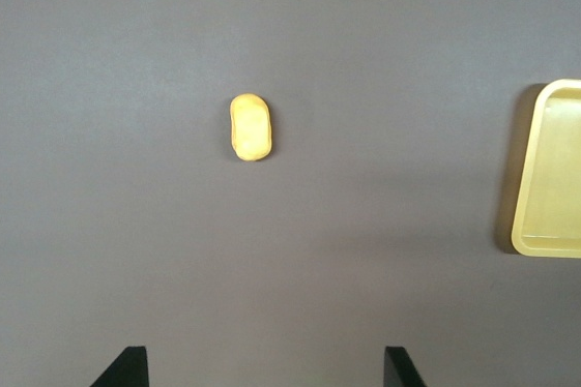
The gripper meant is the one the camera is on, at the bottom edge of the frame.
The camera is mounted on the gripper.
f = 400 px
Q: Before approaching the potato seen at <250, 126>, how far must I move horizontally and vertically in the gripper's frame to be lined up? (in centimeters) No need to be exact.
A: 5 centimeters to the left; 16 centimeters up
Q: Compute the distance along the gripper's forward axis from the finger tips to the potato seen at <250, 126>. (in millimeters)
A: 388 millimeters
